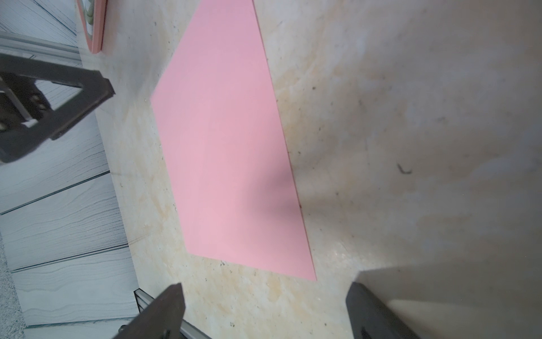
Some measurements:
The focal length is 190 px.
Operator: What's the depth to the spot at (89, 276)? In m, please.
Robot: 0.519 m.
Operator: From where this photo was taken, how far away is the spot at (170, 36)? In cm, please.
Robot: I'd say 17.6 cm.
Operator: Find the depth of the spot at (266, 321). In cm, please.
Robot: 15.2 cm from the camera.
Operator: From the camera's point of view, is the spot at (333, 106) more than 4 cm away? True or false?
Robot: True
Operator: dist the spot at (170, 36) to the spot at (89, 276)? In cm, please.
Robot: Around 64.4 cm, point to point.
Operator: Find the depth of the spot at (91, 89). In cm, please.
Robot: The depth is 14.6 cm.
